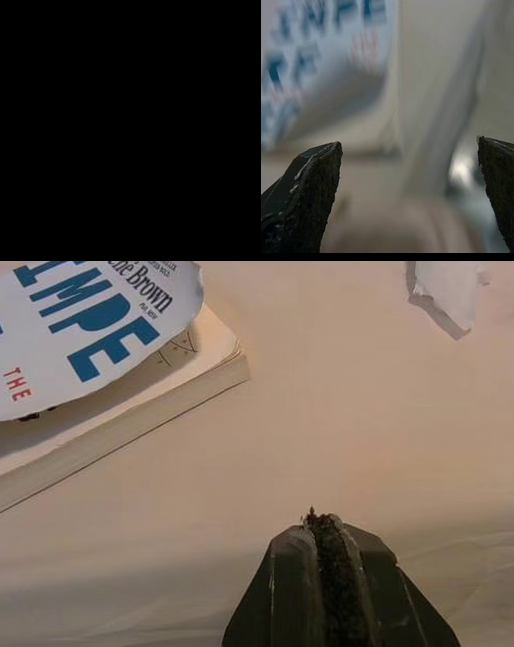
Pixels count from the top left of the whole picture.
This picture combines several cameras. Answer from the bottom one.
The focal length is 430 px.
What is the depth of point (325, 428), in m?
0.174
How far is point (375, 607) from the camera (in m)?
0.067
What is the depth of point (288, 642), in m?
0.062
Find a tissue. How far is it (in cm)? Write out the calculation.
Position in the image: (450, 277)
Endpoints: (414, 289), (476, 289)
Span in pixels = 476 − 414 = 62 px
Physical span ≈ 2.9 cm
Depth = focal length × physical span ÷ span in pixels = 430 × 2.9 ÷ 62 = 20.1 cm
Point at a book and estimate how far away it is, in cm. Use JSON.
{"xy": [52, 314], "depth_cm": 18.7}
